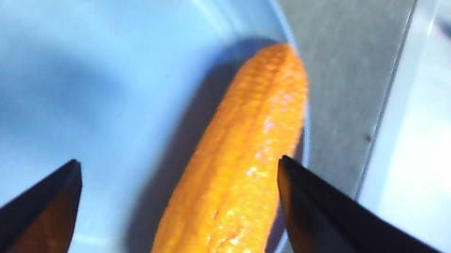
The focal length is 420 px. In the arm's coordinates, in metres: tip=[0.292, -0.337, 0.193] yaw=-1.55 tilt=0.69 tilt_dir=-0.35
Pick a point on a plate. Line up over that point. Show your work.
Plate: pixel (48, 35)
Spot straight below the gripper: (125, 177)
Offset right in the image ~ -0.044 m
Offset up in the image ~ 0.070 m
Image right, in the arm's axes = (cos(yaw), sin(yaw)) = (cos(-1.55), sin(-1.55)) = (0.021, -1.000)
Image up, in the arm's axes = (-sin(yaw), cos(yaw)) = (1.000, 0.021)
Move = offset right * image right + offset up * image up = -0.044 * (0.021, -1.000) + 0.070 * (1.000, 0.021) = (0.069, 0.045) m
Target = tip + move = (0.292, -0.337) + (0.069, 0.045) = (0.361, -0.292) m
Length of the move = sqrt(0.069**2 + 0.045**2) = 0.082 m
Lined up already (within 0.02 m)? 0.082 >= 0.02, so no
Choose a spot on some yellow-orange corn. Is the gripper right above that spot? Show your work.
Yellow-orange corn: pixel (212, 234)
Spot straight below the gripper: (125, 177)
Offset right in the image ~ 0.034 m
Offset up in the image ~ -0.026 m
Image right, in the arm's axes = (cos(yaw), sin(yaw)) = (cos(-1.55), sin(-1.55)) = (0.021, -1.000)
Image up, in the arm's axes = (-sin(yaw), cos(yaw)) = (1.000, 0.021)
Move = offset right * image right + offset up * image up = 0.034 * (0.021, -1.000) + (-0.026) * (1.000, 0.021) = (-0.025, -0.035) m
Target = tip + move = (0.292, -0.337) + (-0.025, -0.035) = (0.267, -0.372) m
Length of the move = sqrt((-0.025)**2 + (-0.035)**2) = 0.043 m
Lined up (within 0.02 m)? 0.043 >= 0.02, so no
